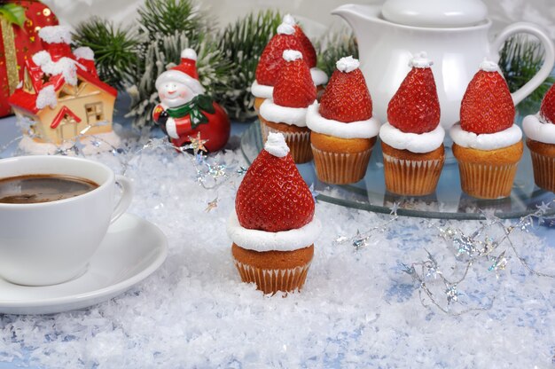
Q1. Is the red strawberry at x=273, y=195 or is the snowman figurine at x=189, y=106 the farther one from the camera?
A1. The snowman figurine.

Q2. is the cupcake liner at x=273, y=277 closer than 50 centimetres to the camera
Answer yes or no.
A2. No.

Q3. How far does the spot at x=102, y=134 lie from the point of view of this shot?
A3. 95.0 centimetres.

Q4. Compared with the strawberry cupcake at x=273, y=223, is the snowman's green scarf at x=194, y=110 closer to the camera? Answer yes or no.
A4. No.

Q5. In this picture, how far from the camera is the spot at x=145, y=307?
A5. 70.1 centimetres.

